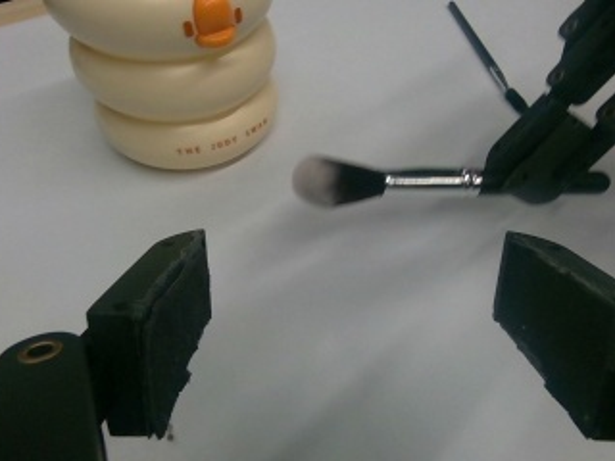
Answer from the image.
Which is farther out, point <273, 331> or point <456, 219>?
That's point <456, 219>.
Can you tell me which is farther away, point <45, 310> or point <33, 43>?
Point <33, 43>, it's more distant.
So how far away from us is point <31, 425> in this picture in centimetres? A rough figure will do.
The camera is 5cm from point <31, 425>.
How far does point <93, 279> lie from the point of view of this shot in centimetres? A rough figure will do.
About 19cm from the camera.
What is the Euclidean distance between point <273, 331> and point <456, 219> in centimetres? A rough figure will do.
Best guess: 11cm.
In this picture, how far from the camera is point <346, 281> in centimetres? A rough figure will do.
About 20cm.
how far between point <45, 310> and point <93, 279>
I need it in centimetres. A rough figure will do.
Somewhere around 2cm.
